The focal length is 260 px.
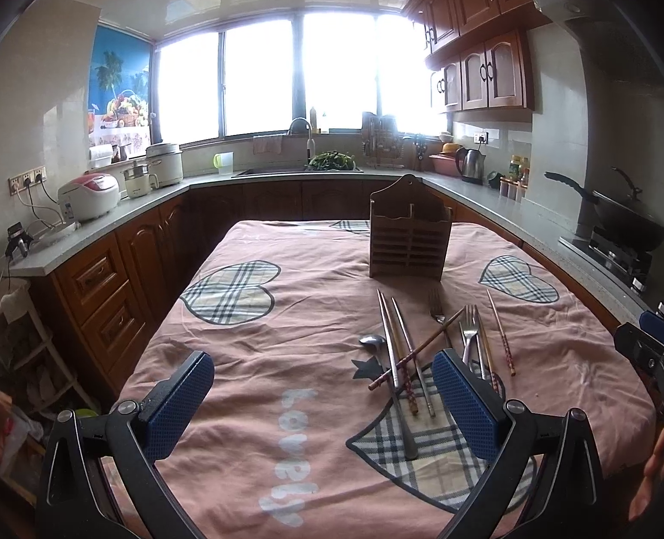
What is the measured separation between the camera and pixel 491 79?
2.976 feet

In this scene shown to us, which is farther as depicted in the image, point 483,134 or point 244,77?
point 244,77

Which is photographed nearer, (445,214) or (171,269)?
(445,214)

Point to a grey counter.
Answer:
(484, 196)

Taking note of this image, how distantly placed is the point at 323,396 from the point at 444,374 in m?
0.191

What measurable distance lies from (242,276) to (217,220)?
4.077 feet

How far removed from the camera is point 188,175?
1915 millimetres

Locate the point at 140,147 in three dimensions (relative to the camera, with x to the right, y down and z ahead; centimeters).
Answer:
(-163.0, -107.2, 165.5)

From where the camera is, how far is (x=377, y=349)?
1.052 ft

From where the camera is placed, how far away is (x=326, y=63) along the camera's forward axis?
1.735 metres

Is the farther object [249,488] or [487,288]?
[487,288]

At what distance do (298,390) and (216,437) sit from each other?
102 mm

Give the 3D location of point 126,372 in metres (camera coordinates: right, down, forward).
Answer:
(-0.883, 0.441, 0.825)

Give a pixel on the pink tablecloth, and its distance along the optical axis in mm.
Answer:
[270,337], 335 mm

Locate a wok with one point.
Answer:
(622, 213)

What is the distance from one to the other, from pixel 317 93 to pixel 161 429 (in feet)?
7.737

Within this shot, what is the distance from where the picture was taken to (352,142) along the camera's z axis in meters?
1.861

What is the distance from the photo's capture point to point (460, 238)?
2.239 feet

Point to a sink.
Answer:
[298,169]

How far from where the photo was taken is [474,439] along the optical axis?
6.5 cm

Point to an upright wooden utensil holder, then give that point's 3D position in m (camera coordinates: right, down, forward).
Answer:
(409, 247), at (0.140, -0.040, 0.461)

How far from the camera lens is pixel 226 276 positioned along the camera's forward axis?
479mm

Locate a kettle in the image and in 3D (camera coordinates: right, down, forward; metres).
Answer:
(472,166), at (0.902, -0.665, 1.436)
